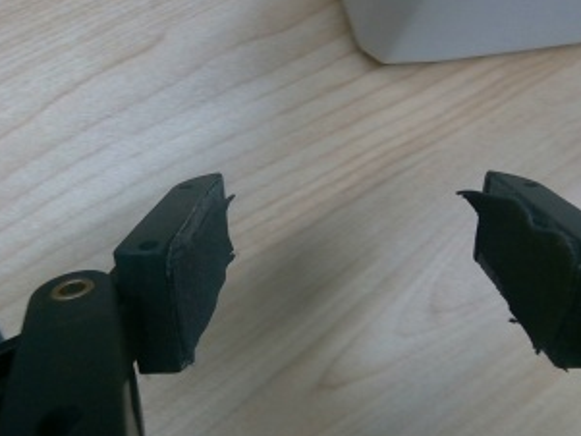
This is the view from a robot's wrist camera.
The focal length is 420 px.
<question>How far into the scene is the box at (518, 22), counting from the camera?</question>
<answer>12.7 cm from the camera.</answer>
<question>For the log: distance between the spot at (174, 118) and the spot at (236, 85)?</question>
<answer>About 2.4 cm apart.</answer>
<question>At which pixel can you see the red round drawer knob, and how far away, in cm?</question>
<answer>The camera can't see the red round drawer knob from here.</answer>
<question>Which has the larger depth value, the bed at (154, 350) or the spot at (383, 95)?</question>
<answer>I can't spot any bed.</answer>
